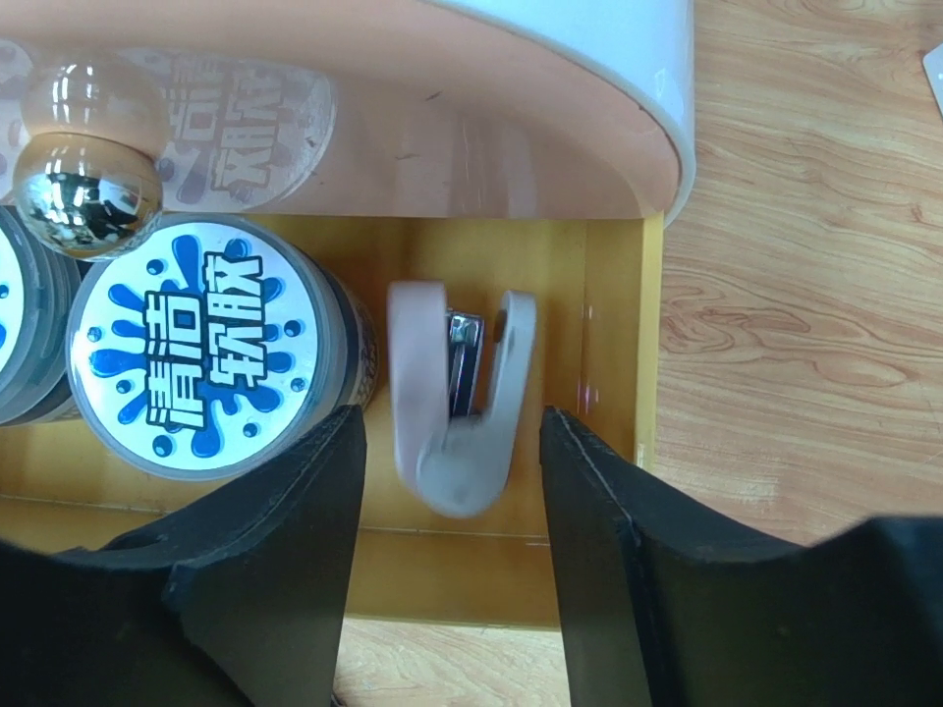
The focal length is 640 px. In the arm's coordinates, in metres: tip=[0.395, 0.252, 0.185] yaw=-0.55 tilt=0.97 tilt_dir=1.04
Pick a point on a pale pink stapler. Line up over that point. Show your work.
Pale pink stapler: at (454, 448)
Spot straight below the gripper: (452, 422)
Offset right in the image ~ 0.001 m
Offset up in the image ~ -0.007 m
Image right, in the arm's axes = (cos(yaw), sin(yaw)) = (cos(-0.55), sin(-0.55)) = (0.853, -0.523)
Image up, in the arm's axes = (-sin(yaw), cos(yaw)) = (0.523, 0.853)
Move = offset right * image right + offset up * image up = 0.001 * (0.853, -0.523) + (-0.007) * (0.523, 0.853) = (-0.003, -0.006) m
New position = tip + move = (0.395, 0.252) + (-0.003, -0.006) = (0.392, 0.246) m
Length of the move = sqrt((-0.003)**2 + (-0.006)**2) = 0.007 m
Lined up already (within 0.02 m)? 0.007 < 0.02, so yes
